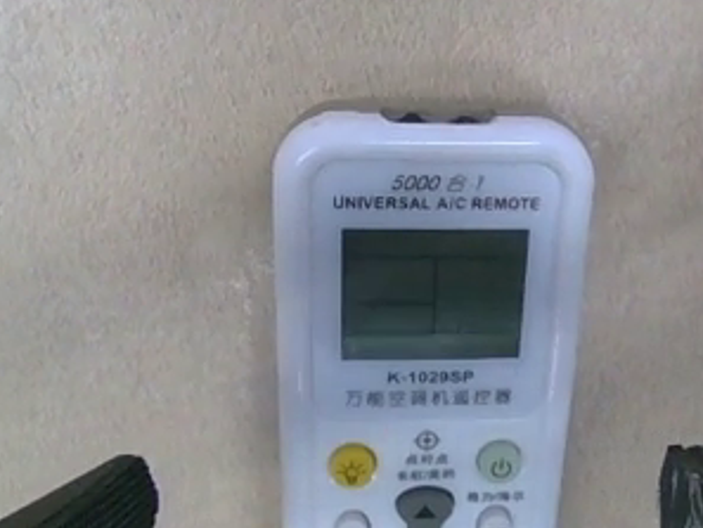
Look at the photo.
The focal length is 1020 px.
- Which is farther from the spot the photo was taken from, the spot at 597,458 or the spot at 315,425?
- the spot at 597,458
- Estimate depth: the spot at 69,237.
- about 17.9 cm
- What's the z-distance of the spot at 185,69 from the camera?
- about 16.8 cm
- what is distance of the spot at 304,3 to the camera
- about 16.4 cm
- Camera distance of the spot at 391,358?
- about 16.4 cm
- Checking: how far is the spot at 145,29 from my camera right now?
- about 16.6 cm
